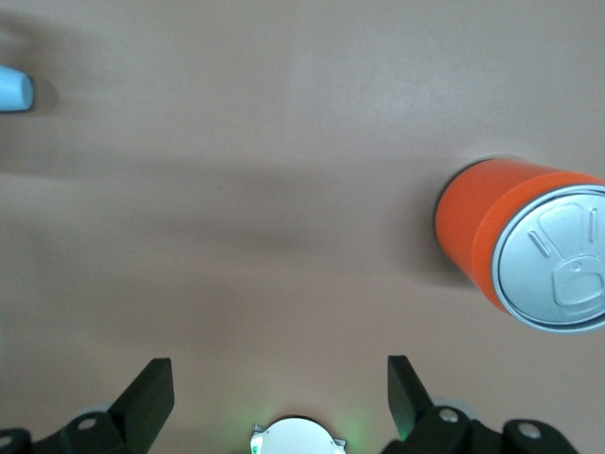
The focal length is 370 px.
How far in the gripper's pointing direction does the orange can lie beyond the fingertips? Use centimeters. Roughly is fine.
21
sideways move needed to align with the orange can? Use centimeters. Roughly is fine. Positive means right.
+23
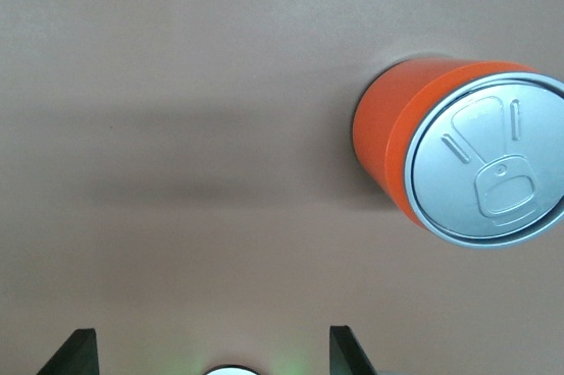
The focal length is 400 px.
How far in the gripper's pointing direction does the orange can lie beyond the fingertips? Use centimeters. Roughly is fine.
19
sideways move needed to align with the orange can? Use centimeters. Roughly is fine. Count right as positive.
+21
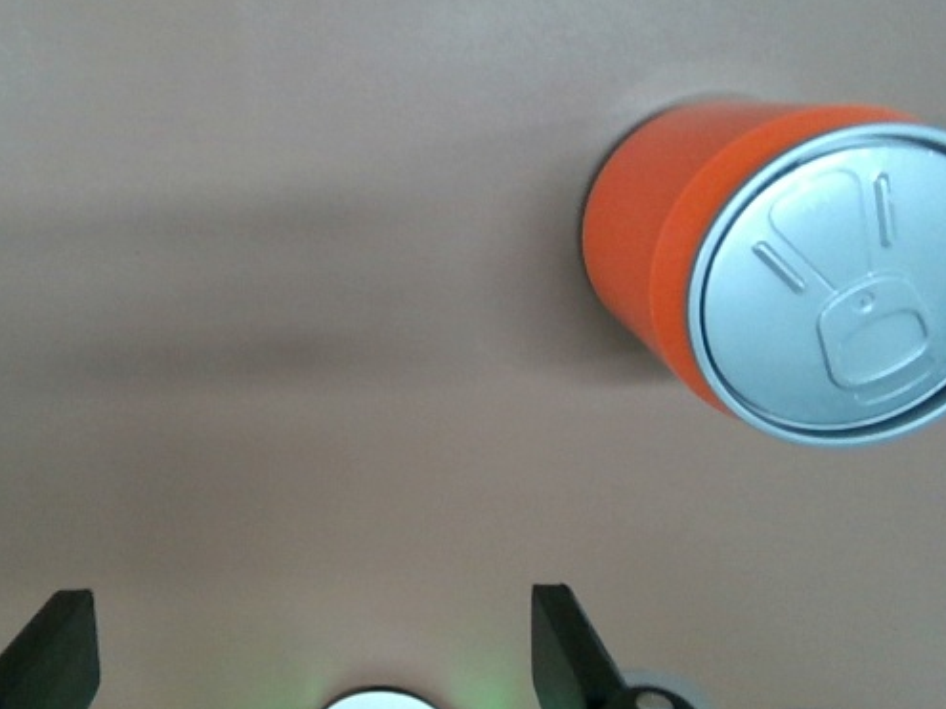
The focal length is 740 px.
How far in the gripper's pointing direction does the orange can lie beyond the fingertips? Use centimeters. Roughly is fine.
20
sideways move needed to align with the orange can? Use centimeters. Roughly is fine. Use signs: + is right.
+22
